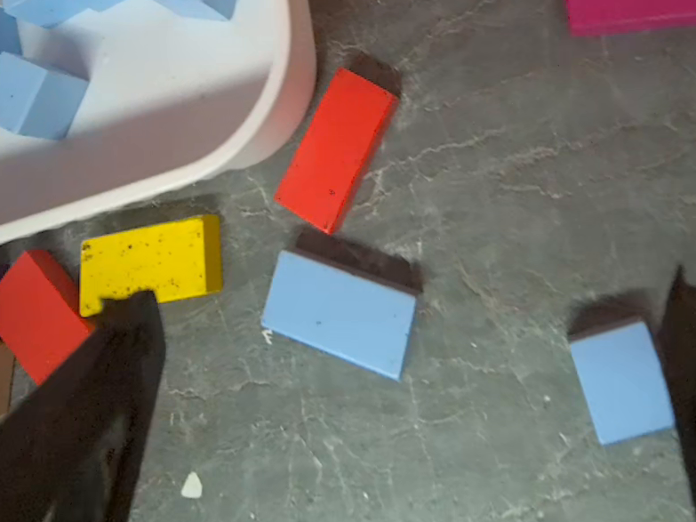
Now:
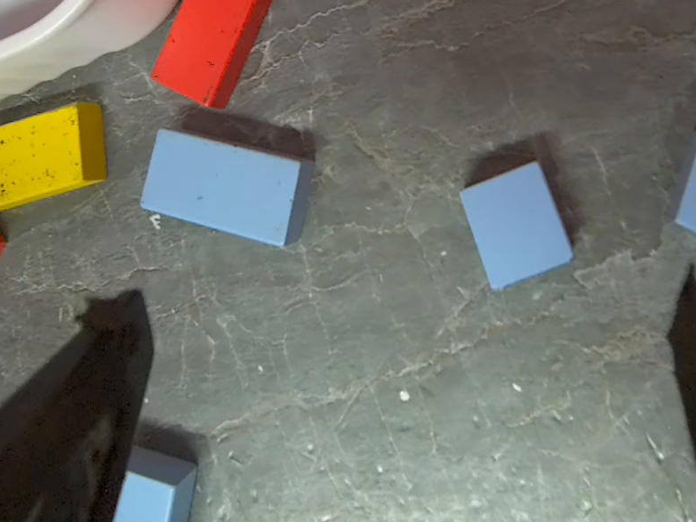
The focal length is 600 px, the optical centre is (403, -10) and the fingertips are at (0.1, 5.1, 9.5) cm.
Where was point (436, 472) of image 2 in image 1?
out of view
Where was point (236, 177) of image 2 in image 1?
[355, 305]
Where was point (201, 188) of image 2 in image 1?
[321, 313]
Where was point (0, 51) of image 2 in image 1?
[177, 178]
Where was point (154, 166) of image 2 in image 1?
[275, 286]
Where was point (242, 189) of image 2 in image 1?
[360, 318]
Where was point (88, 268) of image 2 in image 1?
[200, 375]
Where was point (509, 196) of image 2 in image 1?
[617, 352]
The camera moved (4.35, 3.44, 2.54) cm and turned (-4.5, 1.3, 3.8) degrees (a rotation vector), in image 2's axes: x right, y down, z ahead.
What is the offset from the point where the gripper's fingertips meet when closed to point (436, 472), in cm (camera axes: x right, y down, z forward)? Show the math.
Same point in image 1: out of view, so can't triangulate
Estimated depth ≈ 19.8 cm
Right of the camera ≈ 1.1 cm
Down from the camera ≈ 14.9 cm
Offset = (right, down, depth) - fingertips = (1.1, 14.9, 19.8) - (0.1, 5.1, 9.5) = (1.0, 9.8, 10.3) cm
Between the fingers? no
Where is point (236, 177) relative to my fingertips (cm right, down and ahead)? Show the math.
Same point in image 1: (355, 305)
Lens distortion: small
Corrected for the turn = (355, 305) rotated by (4.5, -1.3, -3.8) degrees = (362, 250)
Shift in x = 362 - 236 = 126 px
Pixels from centre = 362 - 403 = -41 px
Depth = (focal length × move right - pixels from centre × move ahead) / shift = (600 × 4.35 - (-41) × 2.54) / 126 = (2610 - (-104.14)) / 126 = 2714.14 / 126 = 21.5 cm
Right of the camera ≈ -6.0 cm
Down from the camera ≈ 6.2 cm
Offset = (right, down, depth) - fingertips = (-6.0, 6.2, 21.5) - (0.1, 5.1, 9.5) = (-6.1, 1.1, 12.0) cm
Between the fingers? no
